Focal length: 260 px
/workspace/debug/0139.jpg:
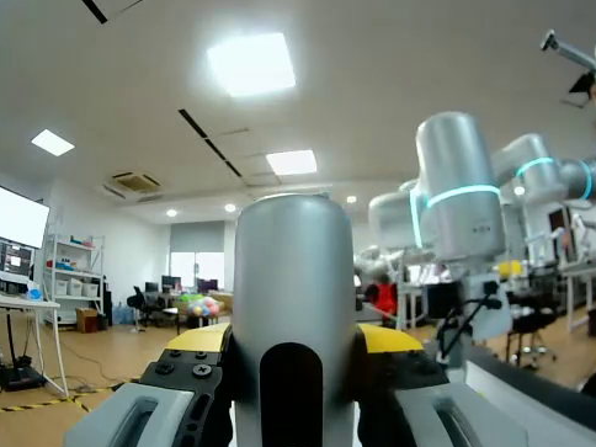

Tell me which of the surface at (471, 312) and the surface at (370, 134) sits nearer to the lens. The surface at (471, 312), it seems.
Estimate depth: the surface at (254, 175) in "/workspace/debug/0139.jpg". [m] Roughly 3.92 metres from the viewpoint.
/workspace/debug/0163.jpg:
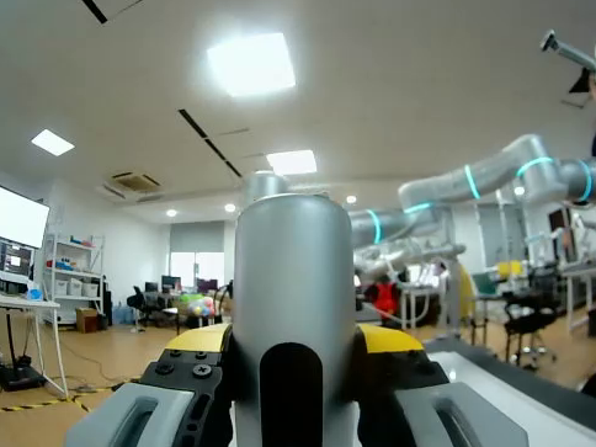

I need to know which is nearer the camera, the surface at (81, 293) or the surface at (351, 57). The surface at (351, 57), it seems.
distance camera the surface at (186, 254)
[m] Roughly 5.54 metres from the viewpoint.
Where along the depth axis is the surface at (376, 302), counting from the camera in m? Roughly 4.16 metres from the viewpoint.
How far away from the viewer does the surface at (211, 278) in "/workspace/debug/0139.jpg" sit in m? About 5.38 metres from the camera.
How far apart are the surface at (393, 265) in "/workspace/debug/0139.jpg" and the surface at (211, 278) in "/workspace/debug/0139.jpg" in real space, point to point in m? About 4.65 metres, straight-line.
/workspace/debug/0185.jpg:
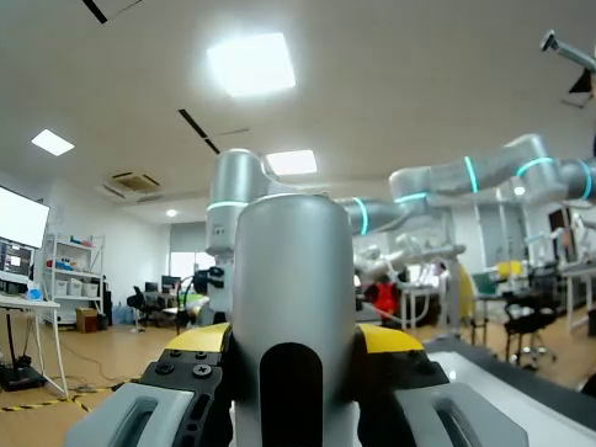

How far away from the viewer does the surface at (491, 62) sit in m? That's 1.51 metres.
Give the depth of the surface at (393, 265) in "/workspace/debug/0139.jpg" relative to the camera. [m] About 1.57 metres.
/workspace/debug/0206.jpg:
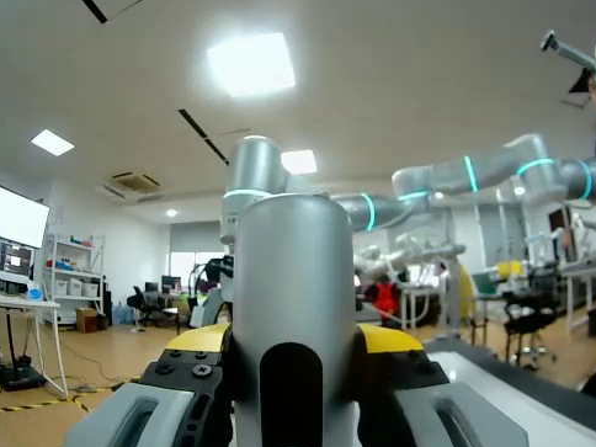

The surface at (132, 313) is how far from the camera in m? Estimated at 4.44 metres.
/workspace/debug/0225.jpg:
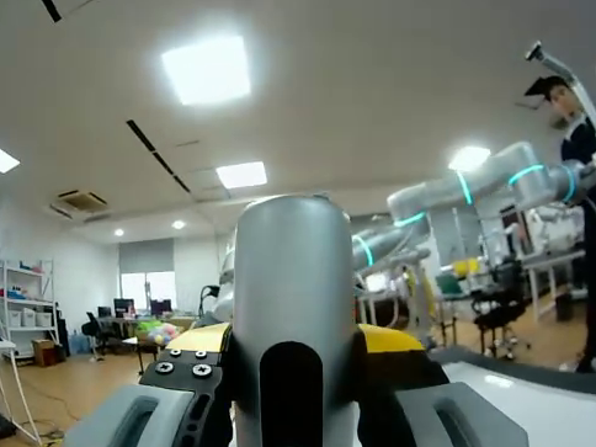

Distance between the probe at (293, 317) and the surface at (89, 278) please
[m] Somewhere around 5.87 metres.
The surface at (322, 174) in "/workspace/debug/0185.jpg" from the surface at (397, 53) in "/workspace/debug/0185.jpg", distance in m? Approximately 2.38 metres.
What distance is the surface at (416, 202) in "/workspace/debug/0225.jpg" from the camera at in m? Maybe 0.70 metres.
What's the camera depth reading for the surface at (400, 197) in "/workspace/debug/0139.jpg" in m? It's roughly 0.41 metres from the lens.
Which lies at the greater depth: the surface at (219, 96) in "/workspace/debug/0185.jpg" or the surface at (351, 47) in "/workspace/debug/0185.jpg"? It would be the surface at (219, 96) in "/workspace/debug/0185.jpg".
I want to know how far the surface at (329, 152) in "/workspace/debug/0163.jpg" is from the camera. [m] About 3.30 metres.
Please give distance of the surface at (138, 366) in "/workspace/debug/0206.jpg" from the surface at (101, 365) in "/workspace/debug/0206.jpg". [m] Roughly 0.45 metres.
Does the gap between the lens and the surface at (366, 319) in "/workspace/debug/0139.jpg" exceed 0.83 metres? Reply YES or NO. YES
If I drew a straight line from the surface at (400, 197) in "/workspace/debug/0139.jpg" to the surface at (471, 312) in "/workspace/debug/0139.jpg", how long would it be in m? I get 0.23 metres.
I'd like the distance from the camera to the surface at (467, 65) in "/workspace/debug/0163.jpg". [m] I'd say 1.65 metres.
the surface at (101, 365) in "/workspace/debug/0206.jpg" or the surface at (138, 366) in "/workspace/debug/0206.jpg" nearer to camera The closer one is the surface at (101, 365) in "/workspace/debug/0206.jpg".
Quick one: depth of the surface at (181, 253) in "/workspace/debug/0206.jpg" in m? It's 5.55 metres away.
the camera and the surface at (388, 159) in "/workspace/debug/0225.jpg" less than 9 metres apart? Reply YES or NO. YES
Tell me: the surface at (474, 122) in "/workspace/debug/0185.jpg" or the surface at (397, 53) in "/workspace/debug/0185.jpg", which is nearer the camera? The surface at (397, 53) in "/workspace/debug/0185.jpg" sits closer.
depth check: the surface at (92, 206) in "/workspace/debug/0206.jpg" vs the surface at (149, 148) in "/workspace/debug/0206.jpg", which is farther the surface at (92, 206) in "/workspace/debug/0206.jpg"
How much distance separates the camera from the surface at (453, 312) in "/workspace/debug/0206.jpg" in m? The surface at (453, 312) in "/workspace/debug/0206.jpg" sits about 1.91 metres away.
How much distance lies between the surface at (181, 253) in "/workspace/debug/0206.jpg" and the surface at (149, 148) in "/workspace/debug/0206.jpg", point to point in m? About 3.26 metres, straight-line.
